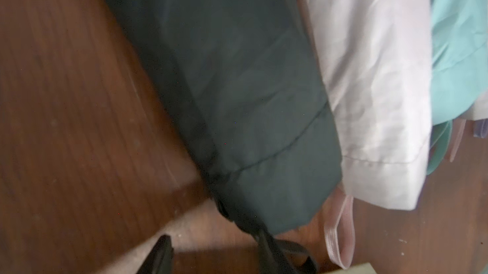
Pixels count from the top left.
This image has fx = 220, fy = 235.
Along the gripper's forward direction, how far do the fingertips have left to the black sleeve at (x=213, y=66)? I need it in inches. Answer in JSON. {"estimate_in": 0.3}
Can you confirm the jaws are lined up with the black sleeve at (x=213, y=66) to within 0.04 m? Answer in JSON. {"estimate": false}
